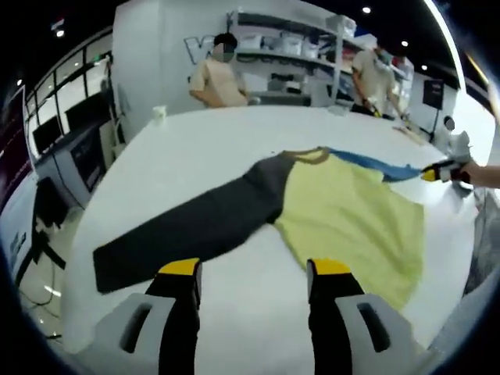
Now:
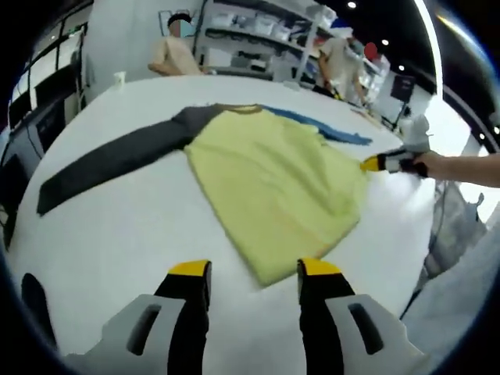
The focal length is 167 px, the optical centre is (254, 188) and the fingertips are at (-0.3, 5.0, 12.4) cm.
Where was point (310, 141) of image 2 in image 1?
[379, 192]
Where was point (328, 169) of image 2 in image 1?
[398, 224]
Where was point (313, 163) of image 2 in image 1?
[386, 221]
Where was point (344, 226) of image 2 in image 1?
[412, 282]
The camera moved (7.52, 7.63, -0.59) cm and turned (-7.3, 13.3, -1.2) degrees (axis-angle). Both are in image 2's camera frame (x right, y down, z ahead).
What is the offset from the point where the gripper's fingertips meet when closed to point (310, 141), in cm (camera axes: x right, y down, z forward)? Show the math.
Same point in image 1: (379, 192)
Lens distortion: too large to triangulate
Estimated depth ≈ 31.6 cm
Right of the camera ≈ 11.5 cm
Down from the camera ≈ -9.7 cm
Offset = (right, down, depth) - fingertips = (11.5, -9.7, 31.6) - (-0.3, 5.0, 12.4) = (11.8, -14.7, 19.2) cm
Between the fingers? no
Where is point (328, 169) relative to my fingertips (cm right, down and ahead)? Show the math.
Same point in image 1: (398, 224)
Lens distortion: too large to triangulate
Estimated depth ≈ 29.5 cm
Right of the camera ≈ 14.2 cm
Down from the camera ≈ -3.7 cm
Offset = (right, down, depth) - fingertips = (14.2, -3.7, 29.5) - (-0.3, 5.0, 12.4) = (14.5, -8.7, 17.1) cm
Between the fingers? no
